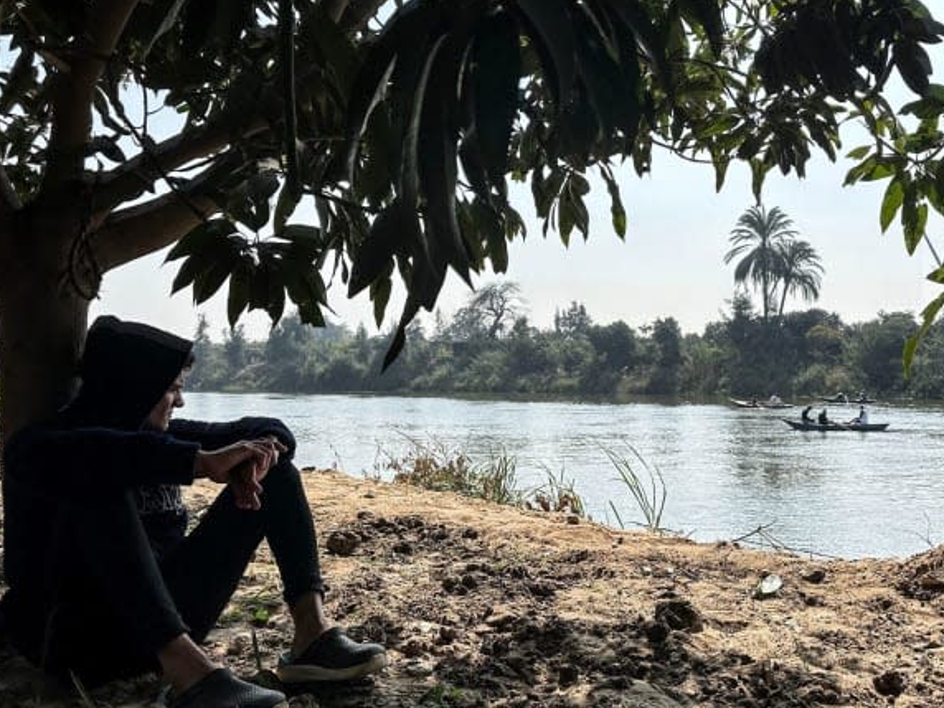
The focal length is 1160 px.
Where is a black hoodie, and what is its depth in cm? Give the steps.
Pixel: (106, 453)
Endpoints: (4, 575), (188, 344)
Size in the image = √((188 - 4)² + (575 - 344)²) = 295 px
Physical size ≈ 64.1 cm
Depth = focal length · physical size / size in the image = 1160 · 64.1 / 295 = 252.1 cm
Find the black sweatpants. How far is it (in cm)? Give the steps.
Pixel: (165, 581)
Endpoints: (14, 641), (307, 515)
Size in the image = √((307 - 14)² + (641 - 515)²) = 319 px
Physical size ≈ 69.9 cm
Depth = focal length · physical size / size in the image = 1160 · 69.9 / 319 = 254.2 cm
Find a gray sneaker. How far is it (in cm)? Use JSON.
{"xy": [220, 705], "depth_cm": 233.4}
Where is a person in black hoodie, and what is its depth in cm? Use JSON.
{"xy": [142, 545], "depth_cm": 239.1}
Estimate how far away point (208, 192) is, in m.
2.88
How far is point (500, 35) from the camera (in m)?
1.47
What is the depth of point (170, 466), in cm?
232.5
